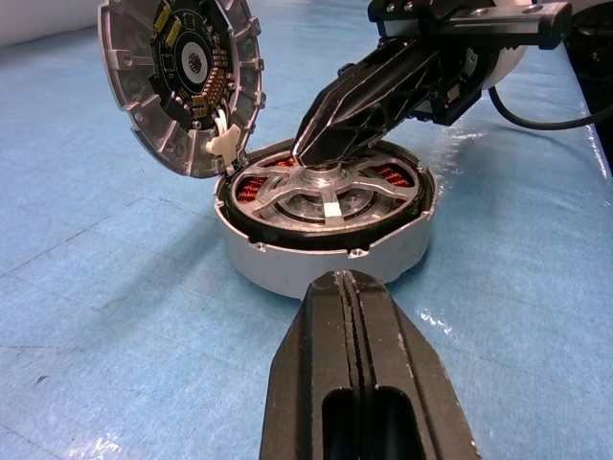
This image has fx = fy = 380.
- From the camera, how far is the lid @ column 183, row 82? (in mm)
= 144
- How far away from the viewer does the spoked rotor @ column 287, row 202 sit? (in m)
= 0.150
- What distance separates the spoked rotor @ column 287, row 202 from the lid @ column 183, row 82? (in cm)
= 6.1
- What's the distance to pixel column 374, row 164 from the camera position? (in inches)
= 6.6
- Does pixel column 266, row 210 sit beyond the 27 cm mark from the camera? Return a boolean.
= False
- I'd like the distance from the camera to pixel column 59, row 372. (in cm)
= 13.2
